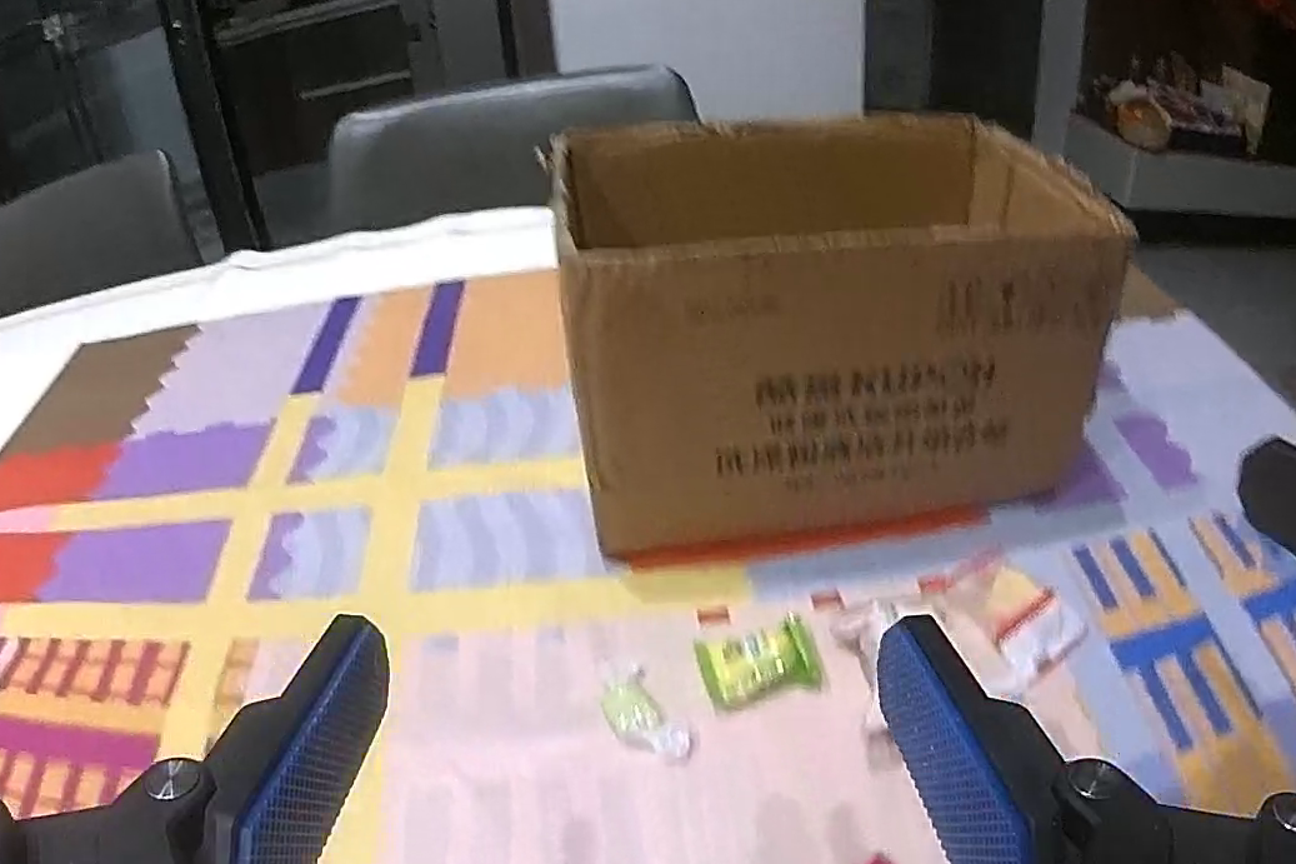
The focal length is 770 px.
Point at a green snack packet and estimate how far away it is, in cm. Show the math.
Position in the image: (741, 669)
Endpoints: (703, 678), (814, 649)
Size in the image = √((814 - 703)² + (678 - 649)²) = 115 px
Actual size ≈ 4.5 cm
Depth = focal length · actual size / size in the image = 770 · 4.5 / 115 = 30.1 cm
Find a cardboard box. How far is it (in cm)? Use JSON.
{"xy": [825, 320], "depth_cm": 27.2}
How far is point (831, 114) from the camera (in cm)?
140.9
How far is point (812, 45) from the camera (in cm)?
132.1
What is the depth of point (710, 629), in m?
0.315
